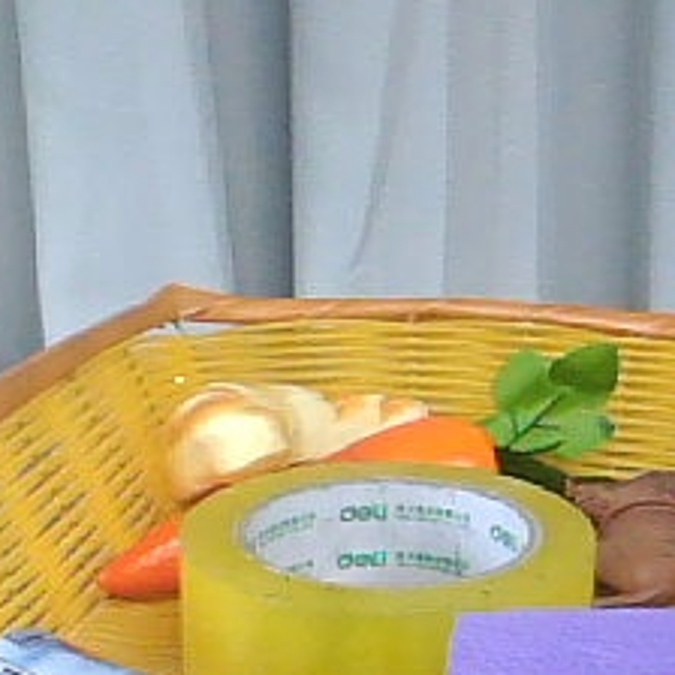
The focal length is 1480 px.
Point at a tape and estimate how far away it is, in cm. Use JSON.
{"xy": [378, 546], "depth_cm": 42.9}
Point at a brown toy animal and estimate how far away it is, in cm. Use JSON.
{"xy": [667, 525], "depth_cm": 45.9}
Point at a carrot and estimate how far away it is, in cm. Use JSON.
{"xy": [143, 571], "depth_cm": 45.1}
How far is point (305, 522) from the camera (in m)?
0.422
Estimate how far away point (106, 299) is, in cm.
76.3
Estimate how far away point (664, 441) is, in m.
0.564
